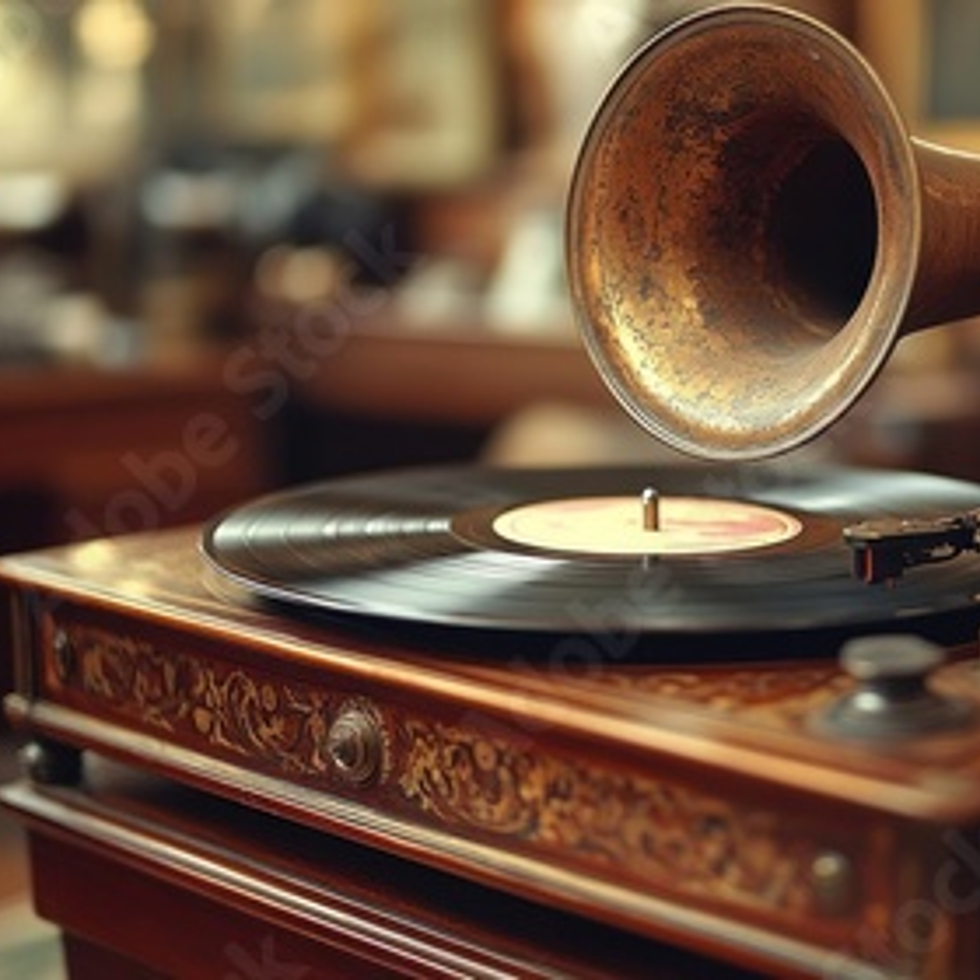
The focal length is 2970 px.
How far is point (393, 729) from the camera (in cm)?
96.1
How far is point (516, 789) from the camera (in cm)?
92.9
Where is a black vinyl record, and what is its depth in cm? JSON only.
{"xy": [603, 572], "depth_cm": 99.7}
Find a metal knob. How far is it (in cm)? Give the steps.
Pixel: (890, 691)
Edges: (820, 719), (964, 705)
Size in pixels = sqrt((964 - 820)**2 + (719 - 705)**2) = 145 px
Physical size ~ 4.2 cm
Distance from the camera = focal length * physical size / size in pixels = 2970 * 4.2 / 145 = 86.0 cm
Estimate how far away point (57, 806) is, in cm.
110.0
